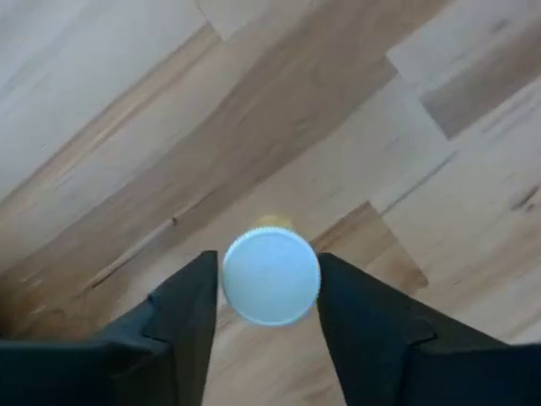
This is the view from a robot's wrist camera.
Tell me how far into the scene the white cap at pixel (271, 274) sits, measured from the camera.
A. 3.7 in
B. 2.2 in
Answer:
A
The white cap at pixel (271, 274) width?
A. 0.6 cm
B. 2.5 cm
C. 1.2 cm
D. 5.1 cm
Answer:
B
